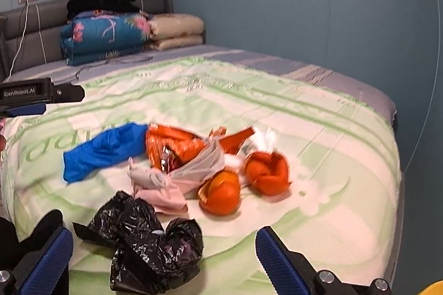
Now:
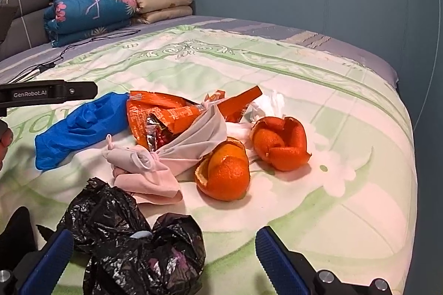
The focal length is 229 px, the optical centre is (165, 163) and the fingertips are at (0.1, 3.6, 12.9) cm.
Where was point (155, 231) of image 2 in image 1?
[168, 229]
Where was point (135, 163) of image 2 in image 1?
[153, 182]
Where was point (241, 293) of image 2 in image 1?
[229, 280]
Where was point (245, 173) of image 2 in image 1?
[237, 194]
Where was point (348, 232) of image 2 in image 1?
[317, 242]
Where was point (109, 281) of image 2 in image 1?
[134, 263]
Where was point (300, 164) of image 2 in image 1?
[282, 190]
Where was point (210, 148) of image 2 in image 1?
[211, 174]
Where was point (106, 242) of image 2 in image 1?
[132, 235]
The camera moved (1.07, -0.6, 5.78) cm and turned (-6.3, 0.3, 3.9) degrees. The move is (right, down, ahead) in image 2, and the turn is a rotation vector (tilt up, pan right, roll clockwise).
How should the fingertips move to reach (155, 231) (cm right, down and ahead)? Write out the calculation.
In image 1: (168, 229)
Lens distortion: small
Corrected for the turn = (168, 229) rotated by (6.3, -0.3, -3.9) degrees = (170, 202)
Disparity in y = 202 - 231 = -29 px
Pixels from centre = 202 - 163 = 39 px
Depth = (focal length * move down - pixels from centre * move ahead) / disparity = (229 * (-0.6) - 39 * 5.78) / (-29) = (-137.4 - 225.42) / (-29) = -362.82 / (-29) = 12.5 cm
Right of the camera = (x - centre x) * depth / focal length = (155 - 165) * 12.5 / 229 = -0.5 cm
Down from the camera = (y - centre y) * depth / focal length = (231 - 163) * 12.5 / 229 = 3.7 cm
Offset = (right, down, depth) - fingertips = (-0.5, 3.7, 12.5) - (0.1, 3.6, 12.9) = (-0.6, 0.1, -0.4) cm
Between the fingers? yes
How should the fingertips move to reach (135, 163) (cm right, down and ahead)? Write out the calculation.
In image 1: (153, 182)
Lens distortion: small
Corrected for the turn = (153, 182) rotated by (6.3, -0.3, -3.9) degrees = (152, 158)
Disparity in x = 152 - 135 = 17 px
Pixels from centre = 152 - 165 = -13 px
Depth = (focal length * move right - pixels from centre * move ahead) / disparity = (229 * 1.07 - (-13) * 5.78) / 17 = (245.03 - (-75.14)) / 17 = 320.17 / 17 = 18.8 cm
Right of the camera = (x - centre x) * depth / focal length = (135 - 165) * 18.8 / 229 = -2.5 cm
Down from the camera = (y - centre y) * depth / focal length = (163 - 163) * 18.8 / 229 = 0.0 cm
Offset = (right, down, depth) - fingertips = (-2.5, 0.0, 18.8) - (0.1, 3.6, 12.9) = (-2.6, -3.6, 5.9) cm
Between the fingers? no
